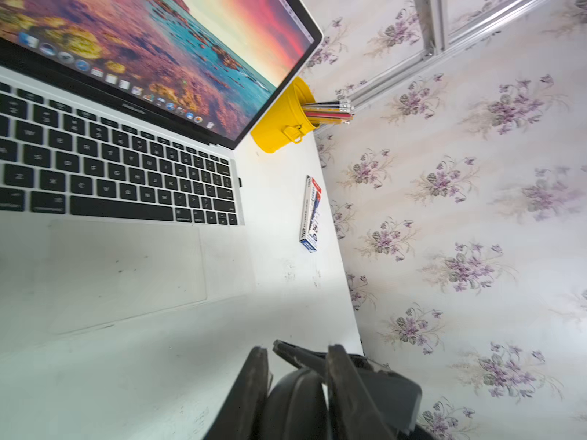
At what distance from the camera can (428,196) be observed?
0.685 meters

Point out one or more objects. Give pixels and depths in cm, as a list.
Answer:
- wireless mouse receiver (239, 182): 40.4 cm

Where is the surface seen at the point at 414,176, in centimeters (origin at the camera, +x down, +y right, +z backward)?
(-12.0, 35.3, -70.6)

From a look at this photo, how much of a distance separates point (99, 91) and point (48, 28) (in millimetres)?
57

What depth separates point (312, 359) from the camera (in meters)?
0.259

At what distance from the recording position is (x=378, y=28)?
61.3 centimetres

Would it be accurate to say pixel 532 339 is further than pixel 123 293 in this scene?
Yes

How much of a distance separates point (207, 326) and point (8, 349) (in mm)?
159

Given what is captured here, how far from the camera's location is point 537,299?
556 mm

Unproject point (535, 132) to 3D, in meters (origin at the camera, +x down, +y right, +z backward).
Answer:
(-0.196, 0.583, -0.574)

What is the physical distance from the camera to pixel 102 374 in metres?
0.211

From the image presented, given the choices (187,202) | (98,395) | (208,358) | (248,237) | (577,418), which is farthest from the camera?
(577,418)

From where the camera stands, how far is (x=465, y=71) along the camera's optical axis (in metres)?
0.653

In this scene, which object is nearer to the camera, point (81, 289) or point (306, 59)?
point (81, 289)

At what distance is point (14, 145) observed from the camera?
0.651 feet

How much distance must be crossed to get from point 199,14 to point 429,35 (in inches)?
23.93

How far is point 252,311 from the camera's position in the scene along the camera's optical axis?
36.2 cm

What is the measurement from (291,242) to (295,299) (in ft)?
0.337
